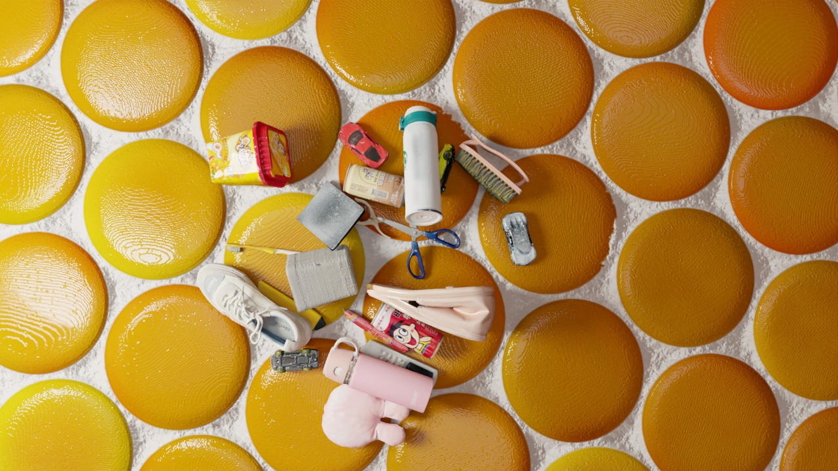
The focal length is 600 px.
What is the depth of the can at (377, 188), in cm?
113.3
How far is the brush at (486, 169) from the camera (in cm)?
113.7
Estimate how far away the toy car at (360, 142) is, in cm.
114.9
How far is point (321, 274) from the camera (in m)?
1.06
